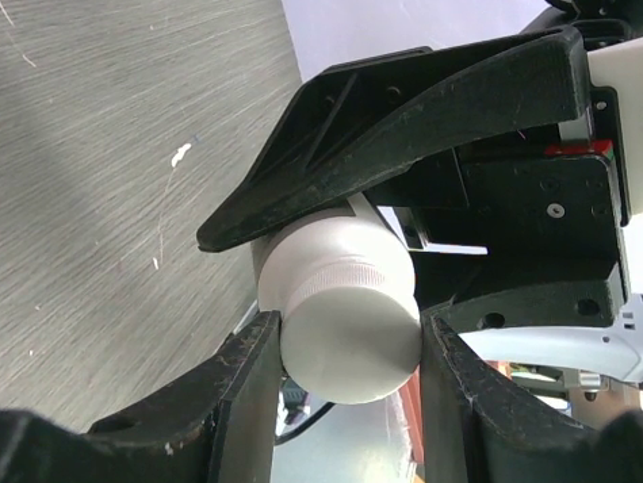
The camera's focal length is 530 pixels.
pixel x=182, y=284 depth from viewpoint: 0.403 m.
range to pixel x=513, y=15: 0.597 m.
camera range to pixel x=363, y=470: 0.724 m.
